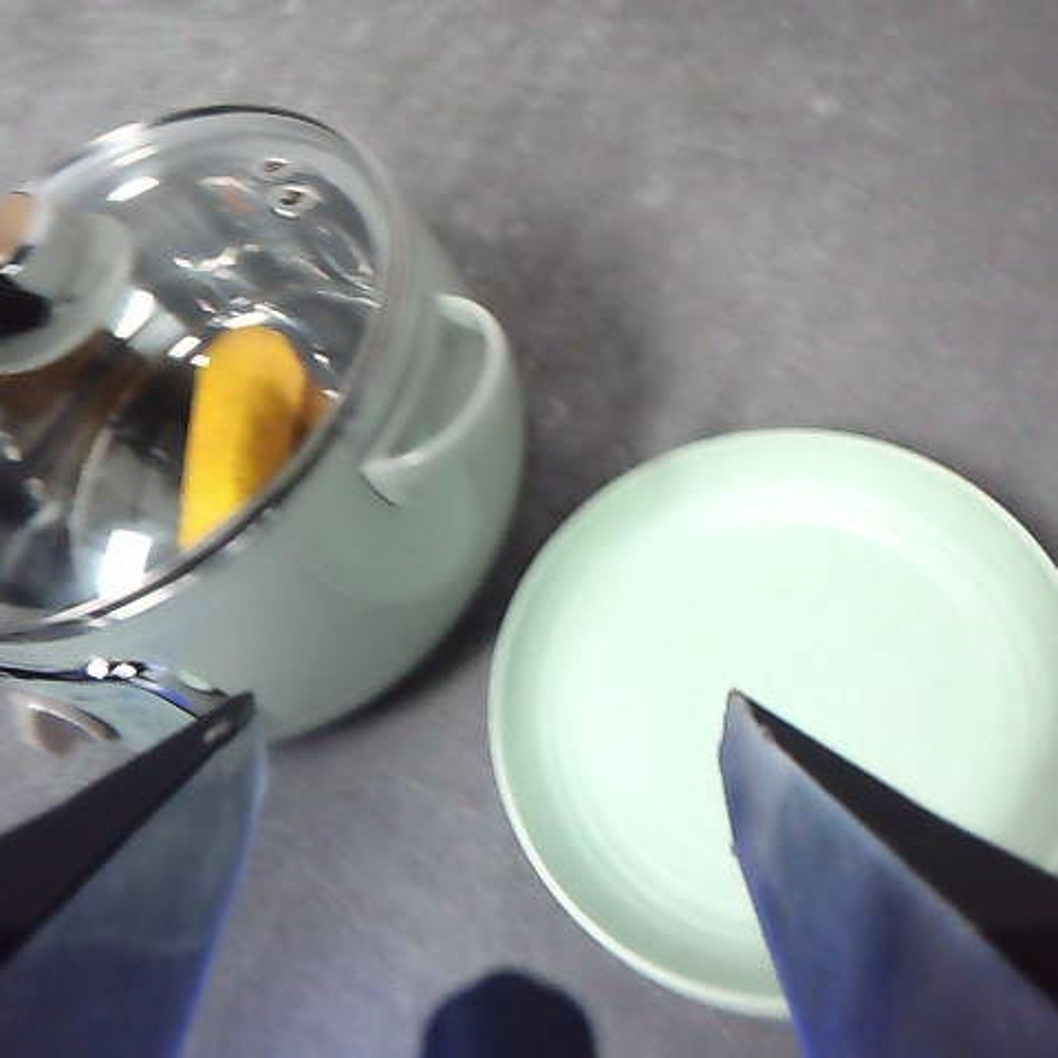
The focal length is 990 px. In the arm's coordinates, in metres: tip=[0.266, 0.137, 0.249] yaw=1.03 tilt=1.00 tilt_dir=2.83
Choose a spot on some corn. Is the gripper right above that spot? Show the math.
Corn: pixel (245, 430)
Going straight down, the gripper lands at: (715, 987)
Error right in the picture ≈ -0.160 m
Error up in the picture ≈ 0.206 m
Picture right, in the arm's axes = (cos(yaw), sin(yaw)) = (cos(1.03), sin(1.03)) = (0.515, 0.857)
Picture up, in the arm's axes = (-sin(yaw), cos(yaw)) = (-0.857, 0.515)
Move = error right · picture right + error up · picture up = -0.160 · (0.515, 0.857) + 0.206 · (-0.857, 0.515) = (-0.259, -0.031) m
Target = tip + move = (0.266, 0.137) + (-0.259, -0.031) = (0.007, 0.106) m
Distance to move = √((-0.259)² + (-0.031)²) = 0.261 m
Lined up (within 0.02 m)? 0.261 ≥ 0.02, so no
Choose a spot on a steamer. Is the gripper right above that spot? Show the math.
Steamer: pixel (413, 532)
Going straight down, the gripper lands at: (715, 987)
Error right in the picture ≈ -0.082 m
Error up in the picture ≈ 0.142 m
Picture right, in the arm's axes = (cos(yaw), sin(yaw)) = (cos(1.03), sin(1.03)) = (0.515, 0.857)
Picture up, in the arm's axes = (-sin(yaw), cos(yaw)) = (-0.857, 0.515)
Move = error right · picture right + error up · picture up = -0.082 · (0.515, 0.857) + 0.142 · (-0.857, 0.515) = (-0.164, 0.003) m
Target = tip + move = (0.266, 0.137) + (-0.164, 0.003) = (0.102, 0.140) m
Distance to move = √((-0.164)² + 0.003²) = 0.164 m
Lined up (within 0.02 m)? 0.164 ≥ 0.02, so no
